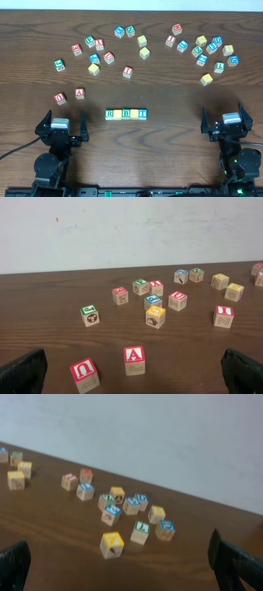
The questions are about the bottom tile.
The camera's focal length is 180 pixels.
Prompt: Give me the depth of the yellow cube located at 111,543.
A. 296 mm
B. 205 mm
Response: A. 296 mm

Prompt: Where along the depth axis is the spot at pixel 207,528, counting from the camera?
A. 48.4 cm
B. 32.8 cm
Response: A. 48.4 cm

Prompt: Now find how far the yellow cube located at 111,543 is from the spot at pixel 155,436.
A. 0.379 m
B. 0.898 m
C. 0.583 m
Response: A. 0.379 m

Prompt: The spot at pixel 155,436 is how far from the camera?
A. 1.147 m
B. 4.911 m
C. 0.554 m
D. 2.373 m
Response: C. 0.554 m

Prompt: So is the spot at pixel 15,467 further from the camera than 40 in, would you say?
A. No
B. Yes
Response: A. No

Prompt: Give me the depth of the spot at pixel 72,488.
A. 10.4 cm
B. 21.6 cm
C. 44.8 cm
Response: C. 44.8 cm

